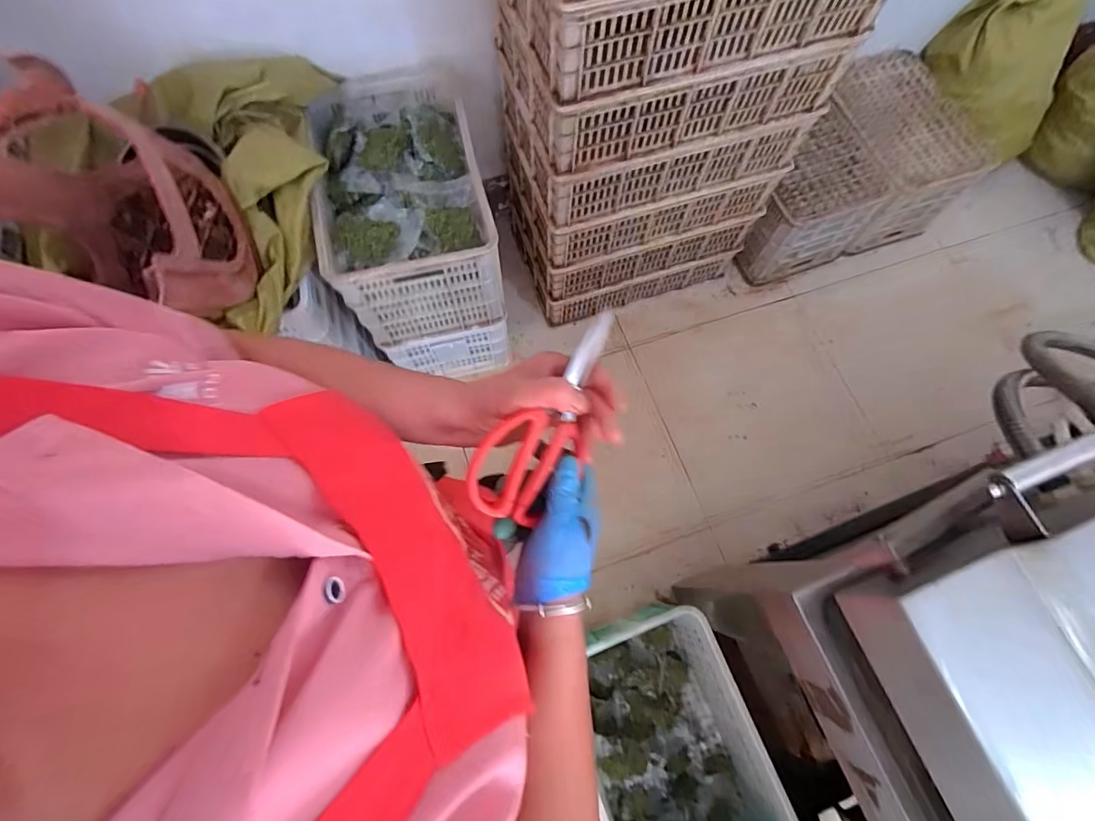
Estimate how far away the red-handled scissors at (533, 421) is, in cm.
34.1
